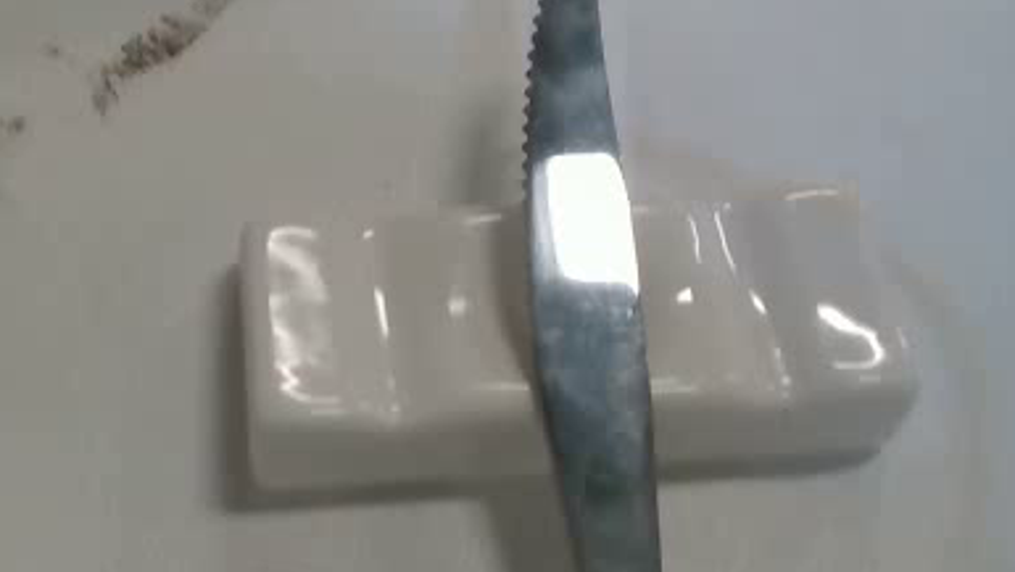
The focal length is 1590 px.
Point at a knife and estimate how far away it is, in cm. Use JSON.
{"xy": [583, 293], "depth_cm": 24.7}
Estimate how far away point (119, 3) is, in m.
0.293
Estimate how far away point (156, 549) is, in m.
0.249
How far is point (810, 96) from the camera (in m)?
0.294
